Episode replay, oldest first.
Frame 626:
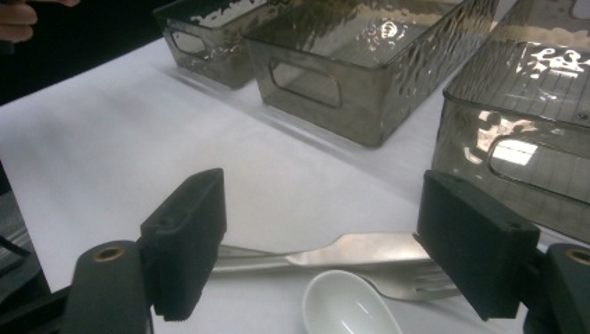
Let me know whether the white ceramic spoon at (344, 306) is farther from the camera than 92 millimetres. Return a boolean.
true
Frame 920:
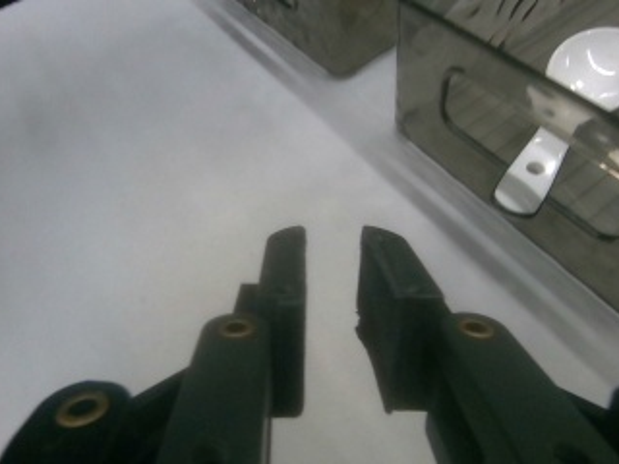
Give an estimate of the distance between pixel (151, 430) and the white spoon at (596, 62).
I get 244 millimetres.
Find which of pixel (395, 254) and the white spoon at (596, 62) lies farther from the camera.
That would be the white spoon at (596, 62).
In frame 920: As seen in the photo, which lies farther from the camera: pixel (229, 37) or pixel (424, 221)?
The farther one is pixel (229, 37).
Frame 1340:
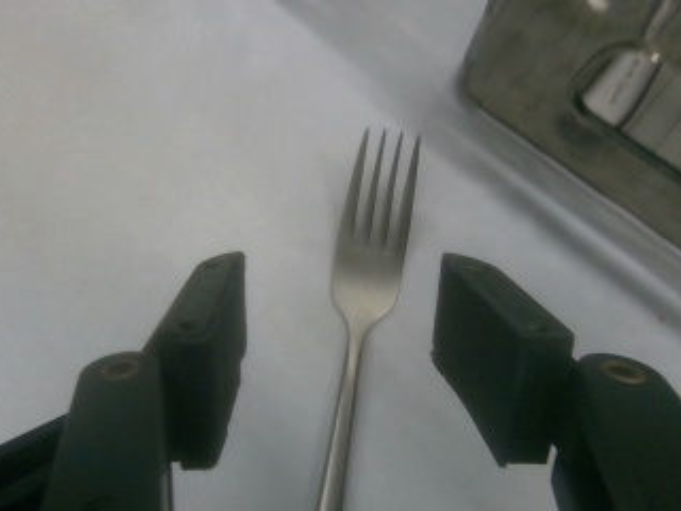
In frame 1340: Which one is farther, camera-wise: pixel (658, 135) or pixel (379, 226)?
I think pixel (379, 226).
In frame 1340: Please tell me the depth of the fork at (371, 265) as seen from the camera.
About 165 millimetres.
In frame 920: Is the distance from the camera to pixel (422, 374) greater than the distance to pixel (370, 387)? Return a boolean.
false
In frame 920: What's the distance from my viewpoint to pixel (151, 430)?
61 millimetres.
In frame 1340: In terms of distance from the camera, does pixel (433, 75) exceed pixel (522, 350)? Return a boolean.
true
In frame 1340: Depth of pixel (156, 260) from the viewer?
Approximately 164 millimetres.
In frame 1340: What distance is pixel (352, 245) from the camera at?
166 millimetres, roughly.
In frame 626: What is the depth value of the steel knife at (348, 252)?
Estimated at 184 millimetres.
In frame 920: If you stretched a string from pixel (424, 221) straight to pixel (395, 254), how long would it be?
Close to 116 millimetres.
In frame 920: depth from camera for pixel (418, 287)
77 millimetres, roughly.
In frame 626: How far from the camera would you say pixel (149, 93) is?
It's 404 millimetres away.
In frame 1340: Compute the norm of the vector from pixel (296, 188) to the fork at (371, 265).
About 39 millimetres apart.
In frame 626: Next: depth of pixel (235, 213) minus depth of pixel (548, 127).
It's 88 millimetres farther away.
